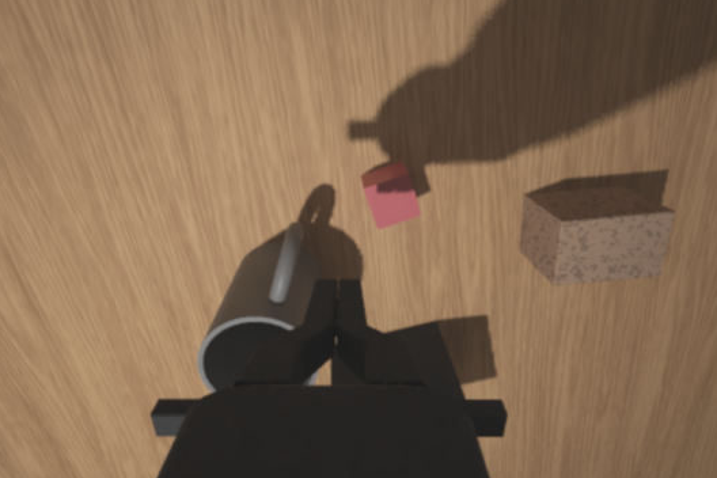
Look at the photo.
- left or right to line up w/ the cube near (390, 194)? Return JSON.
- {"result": "right"}
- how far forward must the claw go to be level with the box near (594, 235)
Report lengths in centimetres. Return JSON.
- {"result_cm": 7.7}
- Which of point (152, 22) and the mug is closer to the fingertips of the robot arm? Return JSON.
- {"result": "mug"}
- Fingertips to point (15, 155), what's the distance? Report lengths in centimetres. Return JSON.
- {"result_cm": 25.0}
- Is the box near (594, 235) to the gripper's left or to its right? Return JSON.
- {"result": "right"}
